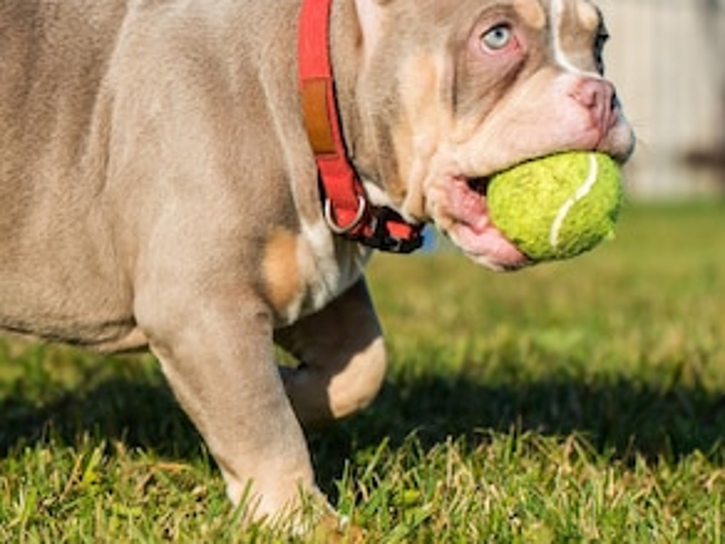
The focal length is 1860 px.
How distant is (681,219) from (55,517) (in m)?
10.3

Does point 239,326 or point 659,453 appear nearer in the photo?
point 239,326

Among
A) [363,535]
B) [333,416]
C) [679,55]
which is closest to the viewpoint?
[363,535]

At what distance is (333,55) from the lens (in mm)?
3403

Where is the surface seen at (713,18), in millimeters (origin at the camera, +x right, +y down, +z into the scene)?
(3280, -2374, 17619)

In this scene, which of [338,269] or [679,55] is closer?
[338,269]

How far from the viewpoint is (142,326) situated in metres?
3.39

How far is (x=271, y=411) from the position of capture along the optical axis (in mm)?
3343

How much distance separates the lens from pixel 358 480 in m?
3.70

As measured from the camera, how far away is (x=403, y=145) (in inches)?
132

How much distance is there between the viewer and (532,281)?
26.4 feet

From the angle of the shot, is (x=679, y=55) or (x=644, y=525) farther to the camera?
(x=679, y=55)

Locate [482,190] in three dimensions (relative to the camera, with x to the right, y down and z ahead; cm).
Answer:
(21, -15, 333)

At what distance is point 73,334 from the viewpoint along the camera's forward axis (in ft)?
11.8

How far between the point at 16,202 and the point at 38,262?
123mm

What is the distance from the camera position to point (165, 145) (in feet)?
11.1

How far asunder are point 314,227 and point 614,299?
4.07 meters

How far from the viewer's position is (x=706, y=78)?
57.5ft

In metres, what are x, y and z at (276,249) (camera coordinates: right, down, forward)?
(-0.16, -0.04, 3.37)

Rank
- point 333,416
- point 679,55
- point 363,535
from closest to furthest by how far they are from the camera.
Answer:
point 363,535, point 333,416, point 679,55

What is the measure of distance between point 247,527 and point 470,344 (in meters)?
2.51

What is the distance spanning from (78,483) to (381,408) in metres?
1.19

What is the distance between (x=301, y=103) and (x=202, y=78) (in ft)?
0.65
